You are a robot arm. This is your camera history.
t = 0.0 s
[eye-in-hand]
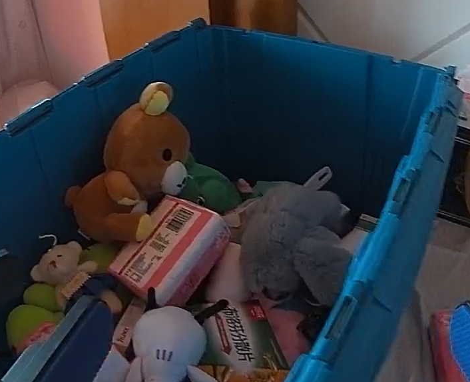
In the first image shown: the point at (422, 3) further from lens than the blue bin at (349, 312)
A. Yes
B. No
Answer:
A. Yes
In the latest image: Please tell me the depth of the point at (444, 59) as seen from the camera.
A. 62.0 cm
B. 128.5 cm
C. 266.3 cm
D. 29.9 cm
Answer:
A. 62.0 cm
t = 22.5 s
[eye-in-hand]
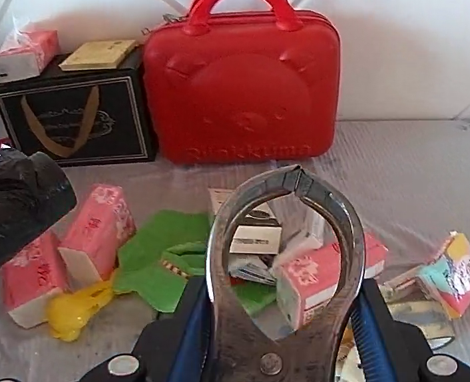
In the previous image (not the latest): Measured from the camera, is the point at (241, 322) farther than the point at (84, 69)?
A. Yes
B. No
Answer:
B. No
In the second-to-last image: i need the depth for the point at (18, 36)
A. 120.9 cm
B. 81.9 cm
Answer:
A. 120.9 cm
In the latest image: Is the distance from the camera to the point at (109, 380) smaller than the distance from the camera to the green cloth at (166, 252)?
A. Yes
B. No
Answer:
A. Yes
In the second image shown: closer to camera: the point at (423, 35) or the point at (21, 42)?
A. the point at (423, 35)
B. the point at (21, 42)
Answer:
B. the point at (21, 42)
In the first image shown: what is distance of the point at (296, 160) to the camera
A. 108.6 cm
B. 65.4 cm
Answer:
B. 65.4 cm
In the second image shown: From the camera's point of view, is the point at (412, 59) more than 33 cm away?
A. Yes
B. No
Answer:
A. Yes
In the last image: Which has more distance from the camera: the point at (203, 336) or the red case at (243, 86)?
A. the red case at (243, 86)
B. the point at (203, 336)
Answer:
A. the red case at (243, 86)
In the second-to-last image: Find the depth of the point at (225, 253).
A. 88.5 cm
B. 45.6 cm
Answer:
B. 45.6 cm
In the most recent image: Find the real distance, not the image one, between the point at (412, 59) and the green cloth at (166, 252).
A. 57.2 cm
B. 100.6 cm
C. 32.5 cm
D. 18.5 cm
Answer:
A. 57.2 cm
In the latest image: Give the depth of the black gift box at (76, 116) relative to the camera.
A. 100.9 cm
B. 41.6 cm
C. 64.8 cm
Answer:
C. 64.8 cm
